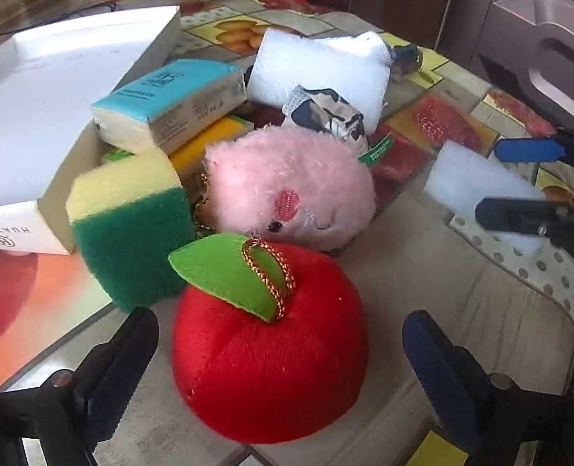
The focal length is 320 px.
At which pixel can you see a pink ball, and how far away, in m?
[289,190], 0.141 m

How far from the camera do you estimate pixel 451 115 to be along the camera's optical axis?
28.8 centimetres

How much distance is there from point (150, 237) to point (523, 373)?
210mm

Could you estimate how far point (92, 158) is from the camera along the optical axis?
6.53 inches

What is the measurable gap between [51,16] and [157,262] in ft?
1.947

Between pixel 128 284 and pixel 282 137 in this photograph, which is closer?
pixel 128 284

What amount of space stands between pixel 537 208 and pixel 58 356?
25.2 centimetres

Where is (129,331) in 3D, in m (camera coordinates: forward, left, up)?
(0.088, 0.049, -0.031)

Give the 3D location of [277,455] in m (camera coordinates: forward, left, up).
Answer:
(0.110, 0.003, -0.092)

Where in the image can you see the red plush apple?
(268,342)

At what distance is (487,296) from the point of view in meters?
0.169

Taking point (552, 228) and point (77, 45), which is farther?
point (77, 45)

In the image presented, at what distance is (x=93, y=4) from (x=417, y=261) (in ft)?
2.113

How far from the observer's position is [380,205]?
0.199 meters

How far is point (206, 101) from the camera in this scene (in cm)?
17.3

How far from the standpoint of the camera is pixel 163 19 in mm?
292

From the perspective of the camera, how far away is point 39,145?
0.185 meters

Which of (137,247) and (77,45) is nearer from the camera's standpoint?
(137,247)

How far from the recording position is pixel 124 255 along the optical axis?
0.382 ft
